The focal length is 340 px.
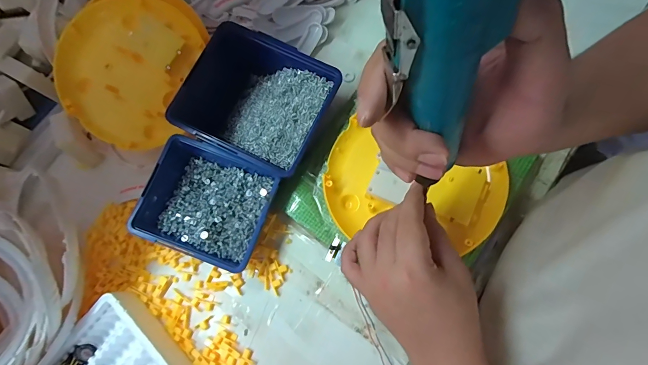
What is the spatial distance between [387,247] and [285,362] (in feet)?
0.64

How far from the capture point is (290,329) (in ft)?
1.24

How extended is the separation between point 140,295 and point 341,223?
26.0 cm

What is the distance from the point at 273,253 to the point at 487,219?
0.773 ft

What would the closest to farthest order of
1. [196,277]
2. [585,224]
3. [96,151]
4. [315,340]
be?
[585,224] < [315,340] < [196,277] < [96,151]

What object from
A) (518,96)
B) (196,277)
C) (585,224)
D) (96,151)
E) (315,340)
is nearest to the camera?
(518,96)

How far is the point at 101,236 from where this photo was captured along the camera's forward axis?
0.44 meters

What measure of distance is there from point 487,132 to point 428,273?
0.363 ft

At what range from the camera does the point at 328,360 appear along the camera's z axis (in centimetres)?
36.3

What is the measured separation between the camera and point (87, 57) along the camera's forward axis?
1.403ft

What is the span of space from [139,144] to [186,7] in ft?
0.61

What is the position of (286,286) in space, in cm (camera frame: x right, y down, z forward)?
(-4.3, 12.0, 39.2)

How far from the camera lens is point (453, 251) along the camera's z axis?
0.29 meters

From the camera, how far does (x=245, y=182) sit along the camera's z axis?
0.40 metres

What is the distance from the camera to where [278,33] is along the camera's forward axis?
47.0 cm

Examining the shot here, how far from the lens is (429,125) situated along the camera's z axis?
18.4 cm

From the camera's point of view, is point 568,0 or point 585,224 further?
point 568,0

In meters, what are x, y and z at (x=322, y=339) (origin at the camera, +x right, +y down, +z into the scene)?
(-0.001, 0.170, 0.370)

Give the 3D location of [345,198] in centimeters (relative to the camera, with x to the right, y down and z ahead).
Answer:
(2.5, 1.9, 38.9)

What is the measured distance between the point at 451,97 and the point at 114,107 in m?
0.42

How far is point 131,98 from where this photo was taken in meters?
0.44

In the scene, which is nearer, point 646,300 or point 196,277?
point 646,300

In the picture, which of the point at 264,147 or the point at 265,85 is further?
the point at 265,85
